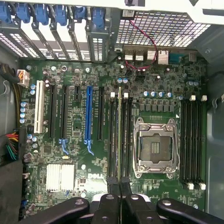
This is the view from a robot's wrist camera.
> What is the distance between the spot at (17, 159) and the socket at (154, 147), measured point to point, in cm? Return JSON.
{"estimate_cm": 22.3}
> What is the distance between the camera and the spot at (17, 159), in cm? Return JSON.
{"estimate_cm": 28.1}
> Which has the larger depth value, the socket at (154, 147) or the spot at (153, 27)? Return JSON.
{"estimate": "socket at (154, 147)"}
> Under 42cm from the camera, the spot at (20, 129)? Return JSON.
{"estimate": true}
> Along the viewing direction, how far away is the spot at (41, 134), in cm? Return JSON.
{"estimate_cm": 31.0}
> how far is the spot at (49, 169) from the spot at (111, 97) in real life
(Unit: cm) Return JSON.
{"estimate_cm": 15.6}
